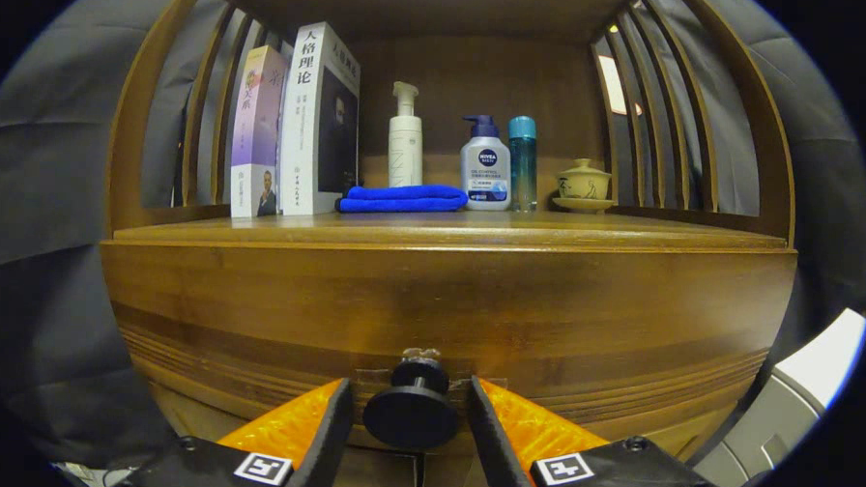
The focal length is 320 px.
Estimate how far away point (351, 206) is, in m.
0.319
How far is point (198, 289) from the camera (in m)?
0.157
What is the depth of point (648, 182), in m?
0.328
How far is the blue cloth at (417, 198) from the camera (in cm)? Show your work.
Actual span ≈ 13.5 cm
Opposite edges: (339, 200), (466, 197)
Span in the image = sqrt((466 - 339)^2 + (200 - 197)^2) = 127 px
Depth = focal length * actual span / span in the image = 320 * 13.5 / 127 = 34.0 cm
